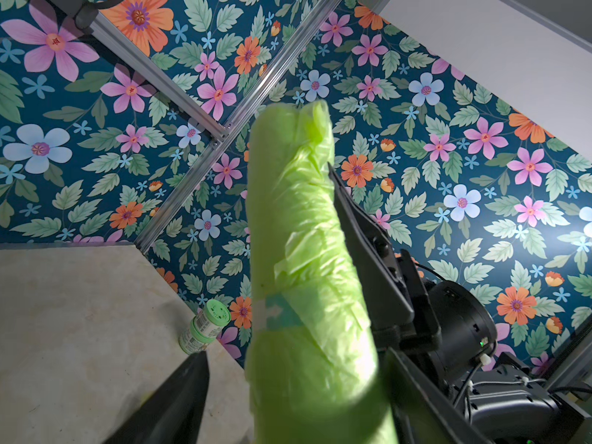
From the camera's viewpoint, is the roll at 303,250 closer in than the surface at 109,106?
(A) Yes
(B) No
A
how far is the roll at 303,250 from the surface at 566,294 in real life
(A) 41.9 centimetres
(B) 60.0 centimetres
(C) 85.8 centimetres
C
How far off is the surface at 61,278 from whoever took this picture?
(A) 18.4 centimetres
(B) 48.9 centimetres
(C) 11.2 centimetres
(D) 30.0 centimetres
B
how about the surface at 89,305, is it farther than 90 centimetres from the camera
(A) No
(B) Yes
A
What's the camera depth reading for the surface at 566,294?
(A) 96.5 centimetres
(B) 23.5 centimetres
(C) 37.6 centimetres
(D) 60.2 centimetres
D
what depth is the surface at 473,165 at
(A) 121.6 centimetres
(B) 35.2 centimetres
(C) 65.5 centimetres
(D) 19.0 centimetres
C
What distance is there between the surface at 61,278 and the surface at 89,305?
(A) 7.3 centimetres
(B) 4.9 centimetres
A
